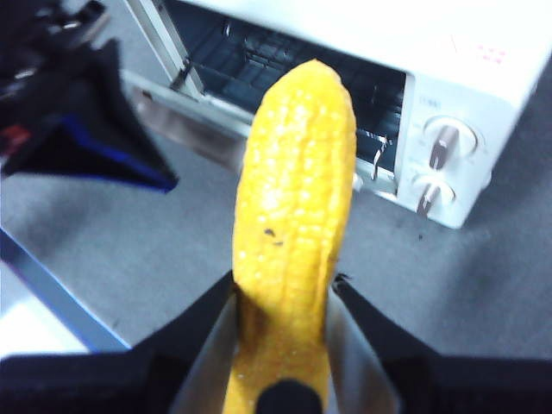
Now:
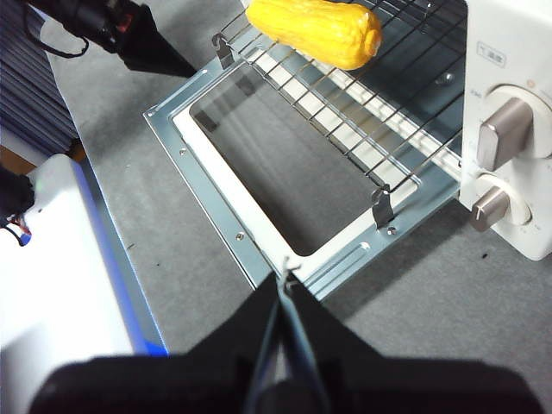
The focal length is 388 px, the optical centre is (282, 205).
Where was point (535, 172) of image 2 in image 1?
[459, 166]
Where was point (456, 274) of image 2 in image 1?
[408, 255]
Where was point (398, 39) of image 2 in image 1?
hidden
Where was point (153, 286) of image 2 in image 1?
hidden
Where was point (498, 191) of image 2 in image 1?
[433, 186]
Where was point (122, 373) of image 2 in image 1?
on the gripper
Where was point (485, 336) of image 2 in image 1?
[442, 290]
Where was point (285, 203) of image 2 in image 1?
hidden
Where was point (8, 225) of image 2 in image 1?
out of view
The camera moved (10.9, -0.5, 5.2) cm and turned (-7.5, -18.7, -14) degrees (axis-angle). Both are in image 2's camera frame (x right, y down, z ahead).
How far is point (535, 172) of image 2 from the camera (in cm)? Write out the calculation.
Match in image 1: (459, 166)
Lens distortion: small
Without the rotation = (459, 166) rotated by (7.5, 18.7, 14) degrees = (664, 172)
Disparity in x = 664 − 535 = 129 px
Pixels from centre = 664 − 282 = 382 px
Depth = (focal length × move right − pixels from centre × move ahead) / disparity = (388 × 10.9 − 382 × 5.2) / 129 = (4229.2 − 1986.4) / 129 = 2242.8 / 129 = 17.4 cm
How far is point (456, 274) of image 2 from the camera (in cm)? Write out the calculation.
Match in image 1: (408, 255)
Lens distortion: small
Without the rotation = (408, 255) rotated by (7.5, 18.7, 14) degrees = (553, 259)
Disparity in x = 553 − 456 = 97 px
Pixels from centre = 553 − 282 = 271 px
Depth = (focal length × move right − pixels from centre × move ahead) / disparity = (388 × 10.9 − 271 × 5.2) / 97 = (4229.2 − 1409.2) / 97 = 2820 / 97 = 29.1 cm
